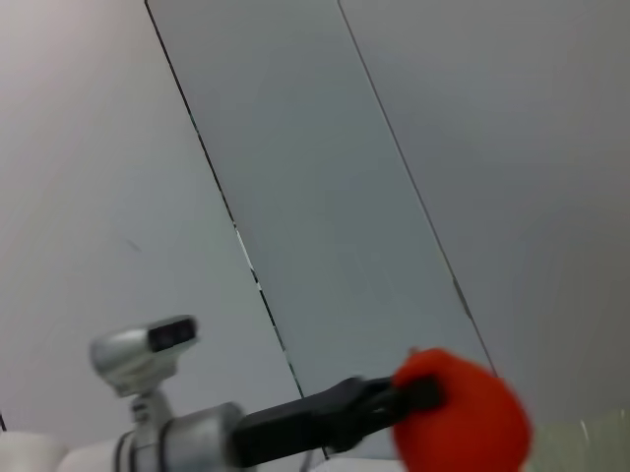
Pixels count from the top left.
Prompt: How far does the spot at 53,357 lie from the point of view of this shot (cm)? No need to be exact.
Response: 80 cm

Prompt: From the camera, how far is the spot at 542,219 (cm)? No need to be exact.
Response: 56 cm

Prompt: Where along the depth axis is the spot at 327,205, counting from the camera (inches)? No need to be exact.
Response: 31 in

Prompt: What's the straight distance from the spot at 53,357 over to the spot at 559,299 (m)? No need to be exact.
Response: 0.64 m

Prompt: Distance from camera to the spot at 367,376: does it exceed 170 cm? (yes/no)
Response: no

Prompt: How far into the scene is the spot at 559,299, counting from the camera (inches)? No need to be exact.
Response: 22 in

